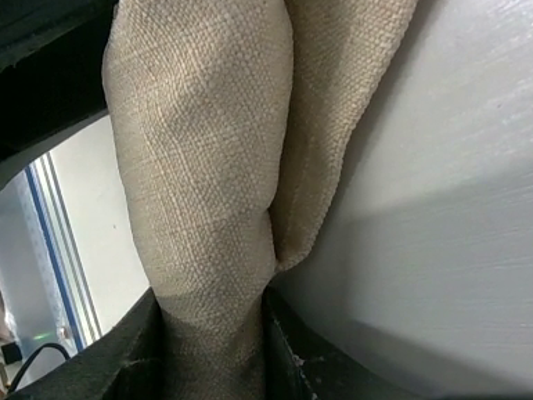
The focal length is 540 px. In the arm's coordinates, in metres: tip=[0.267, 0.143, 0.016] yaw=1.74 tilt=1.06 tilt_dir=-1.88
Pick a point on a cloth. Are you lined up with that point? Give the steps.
Cloth: pixel (266, 7)
Going straight down, the gripper lands at: (254, 289)
Gap right in the picture ≈ 0.024 m
Gap up in the picture ≈ 0.077 m
Picture right, in the arm's axes = (cos(yaw), sin(yaw)) = (cos(1.74), sin(1.74)) = (-0.168, 0.986)
Picture up, in the arm's axes = (-sin(yaw), cos(yaw)) = (-0.986, -0.168)
Move = gap right * picture right + gap up * picture up = 0.024 * (-0.168, 0.986) + 0.077 * (-0.986, -0.168) = (-0.080, 0.011) m
New position = tip + move = (0.267, 0.143) + (-0.080, 0.011) = (0.187, 0.154) m
Length of the move = sqrt((-0.080)^2 + 0.011^2) = 0.081 m
Lined up (within 0.02 m)? 0.081 >= 0.02, so no
